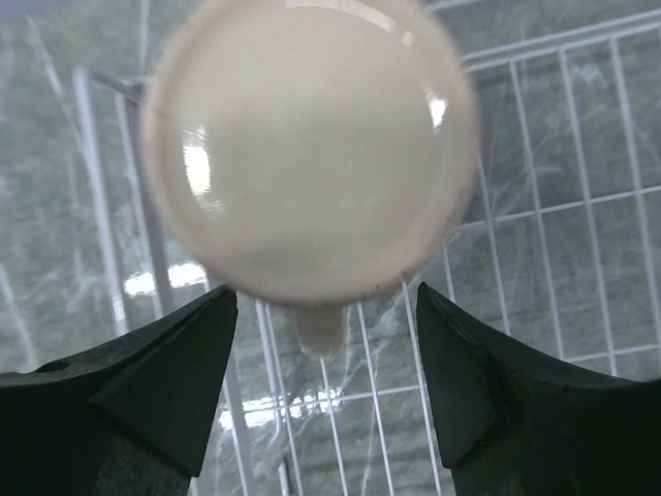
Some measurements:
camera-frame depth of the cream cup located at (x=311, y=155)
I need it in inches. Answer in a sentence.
From where the picture was taken, the cream cup located at (x=311, y=155) is about 3.4 inches away.
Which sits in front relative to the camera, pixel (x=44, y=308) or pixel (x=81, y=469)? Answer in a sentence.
Pixel (x=44, y=308) and pixel (x=81, y=469) differ in depth, and the closer of them is pixel (x=81, y=469).
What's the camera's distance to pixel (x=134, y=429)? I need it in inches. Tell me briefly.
The distance from the camera to pixel (x=134, y=429) is 3.1 inches.
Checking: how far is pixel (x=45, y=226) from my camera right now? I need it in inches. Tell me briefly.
The depth of pixel (x=45, y=226) is 11.6 inches.
